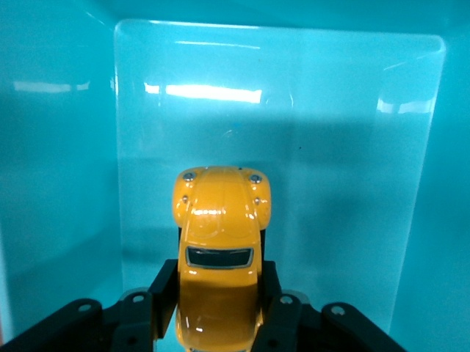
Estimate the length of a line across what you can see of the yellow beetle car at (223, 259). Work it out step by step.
Real span ≈ 3.8 cm
Endpoints: (178, 259), (261, 259)
Span in pixels = 261 − 178 = 83 px
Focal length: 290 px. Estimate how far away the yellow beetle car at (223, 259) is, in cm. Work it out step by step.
Depth = focal length × real span ÷ span in pixels = 290 × 3.8 ÷ 83 = 13.3 cm
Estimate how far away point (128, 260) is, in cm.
23.1
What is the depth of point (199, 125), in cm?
21.0
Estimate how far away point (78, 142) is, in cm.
17.4
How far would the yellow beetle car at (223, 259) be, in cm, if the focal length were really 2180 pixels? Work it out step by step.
Depth = focal length × real span ÷ span in pixels = 2180 × 3.8 ÷ 83 = 99.8 cm
